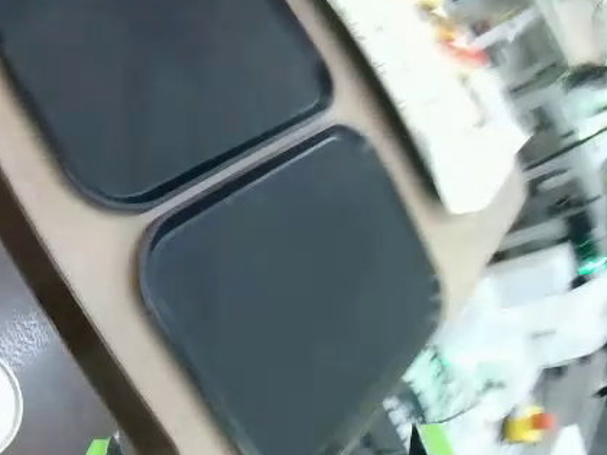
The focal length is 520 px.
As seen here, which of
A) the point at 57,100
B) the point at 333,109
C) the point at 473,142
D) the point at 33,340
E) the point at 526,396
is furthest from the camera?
the point at 526,396

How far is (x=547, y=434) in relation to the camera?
110.3cm

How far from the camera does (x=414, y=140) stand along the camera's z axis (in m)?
0.671

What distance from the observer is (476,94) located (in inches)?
30.63

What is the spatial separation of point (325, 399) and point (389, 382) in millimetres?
95

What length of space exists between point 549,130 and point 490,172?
6.926ft

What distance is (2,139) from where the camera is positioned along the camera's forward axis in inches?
12.99

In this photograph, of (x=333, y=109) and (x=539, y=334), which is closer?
(x=333, y=109)

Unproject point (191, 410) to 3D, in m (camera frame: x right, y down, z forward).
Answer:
(-0.084, 0.139, 0.374)

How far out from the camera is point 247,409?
406 mm

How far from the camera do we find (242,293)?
0.434 metres

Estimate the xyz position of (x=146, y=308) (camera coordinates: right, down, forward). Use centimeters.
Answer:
(-11.6, 5.9, 37.3)

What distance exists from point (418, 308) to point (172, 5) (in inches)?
16.54

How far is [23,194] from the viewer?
1.091ft

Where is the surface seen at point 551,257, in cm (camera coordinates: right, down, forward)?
(127.1, 12.8, 248.1)

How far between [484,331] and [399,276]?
1.700ft

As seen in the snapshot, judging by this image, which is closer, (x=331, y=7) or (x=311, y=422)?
(x=311, y=422)

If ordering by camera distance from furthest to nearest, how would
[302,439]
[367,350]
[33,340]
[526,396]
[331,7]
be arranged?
[526,396] > [331,7] > [367,350] > [302,439] > [33,340]

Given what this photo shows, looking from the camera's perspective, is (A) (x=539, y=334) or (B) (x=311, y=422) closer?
(B) (x=311, y=422)

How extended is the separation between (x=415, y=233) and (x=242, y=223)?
0.252 metres

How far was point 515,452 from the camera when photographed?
3.356 ft

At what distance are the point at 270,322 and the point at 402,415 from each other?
0.407 m

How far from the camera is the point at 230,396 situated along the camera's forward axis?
0.398 m
